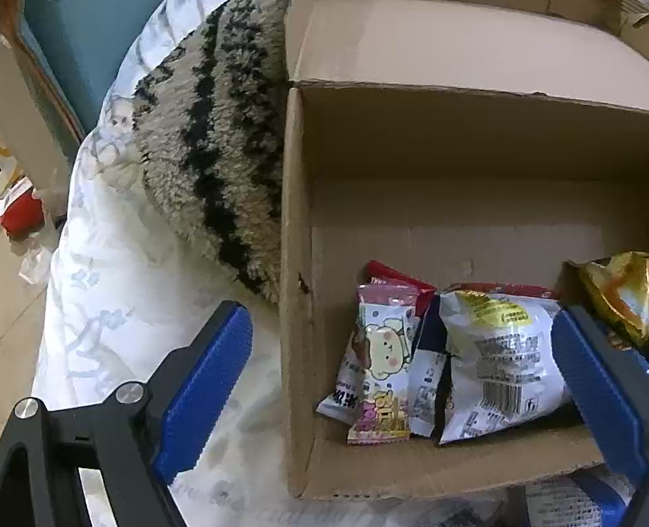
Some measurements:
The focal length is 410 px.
- I'd like to know which is nearer the camera: the spot at (x=320, y=49) or the spot at (x=189, y=186).
= spot at (x=320, y=49)
- I'd like to know which is nearer the camera: the spot at (x=547, y=320) or the spot at (x=613, y=414).
= spot at (x=613, y=414)
- I'd like to know which is nearer the camera: the spot at (x=539, y=486) or the spot at (x=487, y=266).
= spot at (x=539, y=486)
- i need the depth for the spot at (x=375, y=129)
(Unit: mm)
= 213
